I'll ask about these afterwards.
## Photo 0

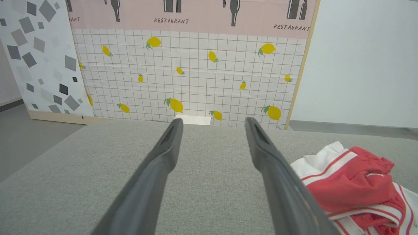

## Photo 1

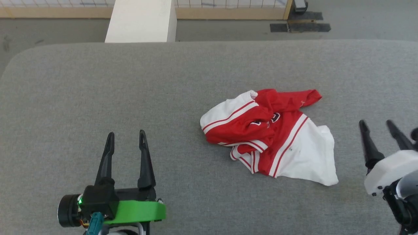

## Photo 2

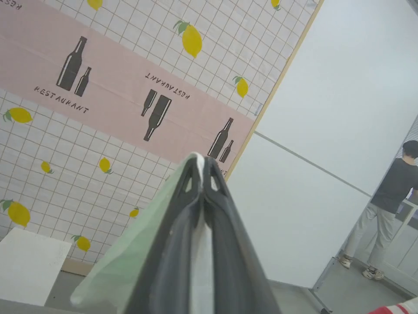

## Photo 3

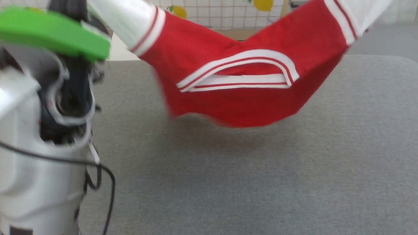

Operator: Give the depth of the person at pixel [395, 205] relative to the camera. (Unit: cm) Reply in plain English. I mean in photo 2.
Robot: The person at pixel [395, 205] appears at a camera distance of 252.3 cm.
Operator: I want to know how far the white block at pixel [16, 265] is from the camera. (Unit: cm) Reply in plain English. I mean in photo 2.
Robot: From where the picture was taken, the white block at pixel [16, 265] is about 61.8 cm away.
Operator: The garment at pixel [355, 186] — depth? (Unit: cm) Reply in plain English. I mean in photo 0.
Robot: The camera sees the garment at pixel [355, 186] at a depth of 17.9 cm.
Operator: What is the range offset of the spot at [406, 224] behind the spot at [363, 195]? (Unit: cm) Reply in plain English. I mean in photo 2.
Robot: Along the optical axis, the spot at [406, 224] is offset behind the spot at [363, 195] by 139.5 cm.
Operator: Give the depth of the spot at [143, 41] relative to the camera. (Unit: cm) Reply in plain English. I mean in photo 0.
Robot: The z-distance from the camera to the spot at [143, 41] is 83.5 cm.
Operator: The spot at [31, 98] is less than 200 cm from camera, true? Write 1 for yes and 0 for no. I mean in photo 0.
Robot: 1
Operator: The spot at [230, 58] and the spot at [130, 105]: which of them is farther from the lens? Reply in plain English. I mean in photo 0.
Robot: Looking at the spot at [230, 58] and the spot at [130, 105], the one further back is the spot at [130, 105].
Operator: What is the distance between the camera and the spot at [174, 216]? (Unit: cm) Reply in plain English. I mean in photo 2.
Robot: The camera is separated from the spot at [174, 216] by 7.2 cm.
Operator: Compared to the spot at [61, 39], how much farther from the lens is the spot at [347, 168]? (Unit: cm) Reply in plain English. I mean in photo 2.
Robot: Measured from the camera, the spot at [347, 168] sits behind the spot at [61, 39] by 79.3 cm.
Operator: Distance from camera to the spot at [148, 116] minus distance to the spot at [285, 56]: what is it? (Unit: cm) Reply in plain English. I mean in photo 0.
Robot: Relative to the camera, the spot at [148, 116] is deeper than the spot at [285, 56] by 21.0 cm.
